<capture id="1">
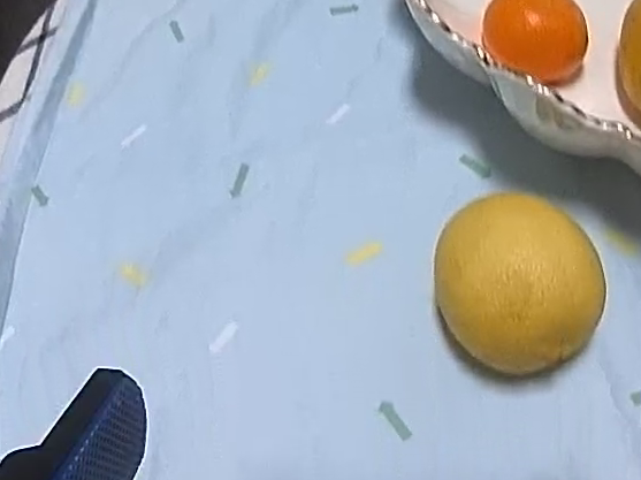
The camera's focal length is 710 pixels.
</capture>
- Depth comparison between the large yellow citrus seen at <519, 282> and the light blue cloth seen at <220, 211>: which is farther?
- the light blue cloth
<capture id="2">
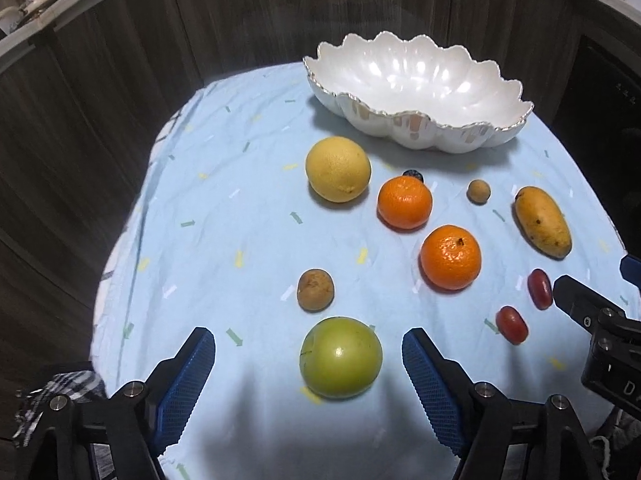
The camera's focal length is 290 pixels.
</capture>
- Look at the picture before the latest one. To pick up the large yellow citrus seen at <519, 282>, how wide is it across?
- 2.1 inches, roughly.
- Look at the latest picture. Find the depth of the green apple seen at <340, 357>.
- Roughly 5.6 inches from the viewpoint.
